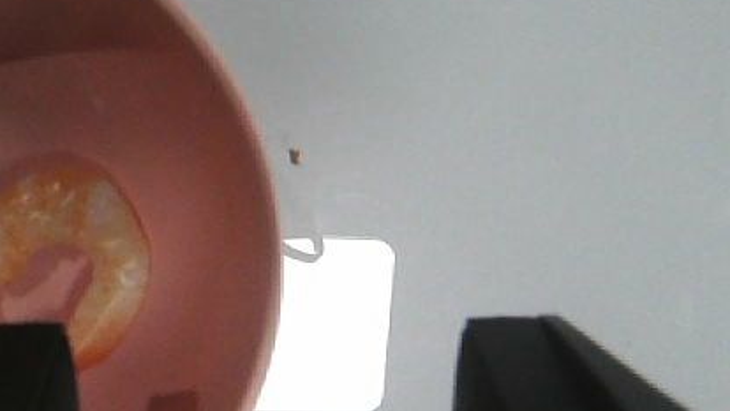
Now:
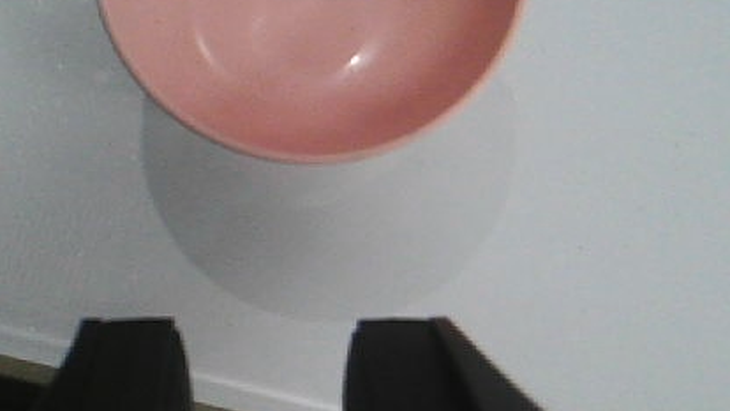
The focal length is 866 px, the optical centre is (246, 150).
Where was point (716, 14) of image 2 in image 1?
[502, 179]
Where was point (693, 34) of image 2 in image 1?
[473, 216]
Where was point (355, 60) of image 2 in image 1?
out of view
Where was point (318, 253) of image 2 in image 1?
out of view
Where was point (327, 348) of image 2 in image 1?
out of view
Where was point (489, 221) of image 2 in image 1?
out of view
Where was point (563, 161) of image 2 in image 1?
out of view
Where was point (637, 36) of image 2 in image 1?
[395, 239]
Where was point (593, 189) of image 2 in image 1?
out of view
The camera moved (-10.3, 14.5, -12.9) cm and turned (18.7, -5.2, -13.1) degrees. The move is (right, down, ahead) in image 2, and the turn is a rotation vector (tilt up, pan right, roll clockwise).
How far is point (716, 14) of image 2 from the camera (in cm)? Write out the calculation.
In image 1: (502, 179)
Lens distortion: small
Without the rotation = (502, 179) rotated by (-18.7, 5.2, 13.1) degrees = (565, 556)
Shift in y = 556 - 14 = 542 px
Pixels from centre = 556 - 150 = 406 px
Depth = (focal length × move down - pixels from centre × move ahead) / shift = (866 × 14.5 - 406 × (-12.9)) / 542 = (12557 - (-5237.4)) / 542 = 17794.4 / 542 = 32.8 cm
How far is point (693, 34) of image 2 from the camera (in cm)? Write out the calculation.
In image 1: (473, 216)
Lens distortion: small
Without the rotation = (473, 216) rotated by (-18.7, 5.2, 13.1) degrees = (527, 591)
Shift in y = 591 - 34 = 557 px
Pixels from centre = 591 - 150 = 441 px
Depth = (focal length × move down - pixels from centre × move ahead) / shift = (866 × 14.5 - 441 × (-12.9)) / 557 = (12557 - (-5688.9)) / 557 = 18245.9 / 557 = 32.8 cm
